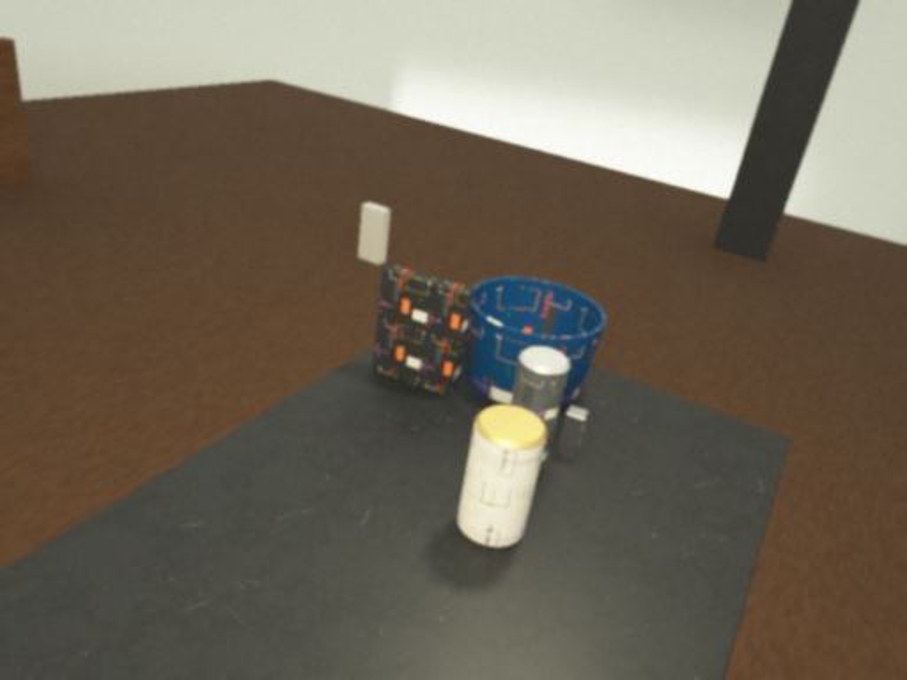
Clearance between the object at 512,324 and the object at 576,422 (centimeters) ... 6.8
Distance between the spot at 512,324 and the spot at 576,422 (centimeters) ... 25.5
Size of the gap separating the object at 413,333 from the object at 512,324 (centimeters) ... 1.5
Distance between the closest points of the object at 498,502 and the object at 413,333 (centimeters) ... 19.8
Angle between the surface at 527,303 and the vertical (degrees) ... 5
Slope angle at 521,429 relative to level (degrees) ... 0
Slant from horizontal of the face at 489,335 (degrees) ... 87
